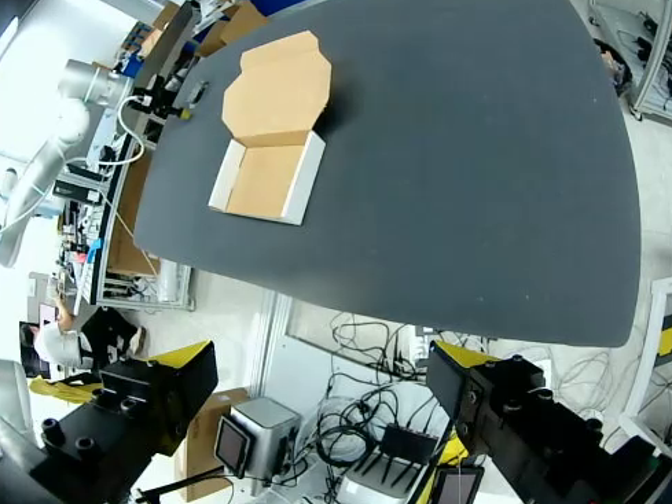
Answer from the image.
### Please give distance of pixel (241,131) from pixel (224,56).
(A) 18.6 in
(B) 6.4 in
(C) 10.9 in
(A) 18.6 in

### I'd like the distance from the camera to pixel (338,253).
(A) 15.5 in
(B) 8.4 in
(A) 15.5 in

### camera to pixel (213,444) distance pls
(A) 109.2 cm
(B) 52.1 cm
(A) 109.2 cm

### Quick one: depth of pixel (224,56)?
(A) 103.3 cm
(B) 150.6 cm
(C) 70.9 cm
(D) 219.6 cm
(C) 70.9 cm

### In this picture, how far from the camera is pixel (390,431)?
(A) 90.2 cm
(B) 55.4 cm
(A) 90.2 cm

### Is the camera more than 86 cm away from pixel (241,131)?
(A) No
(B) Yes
(A) No

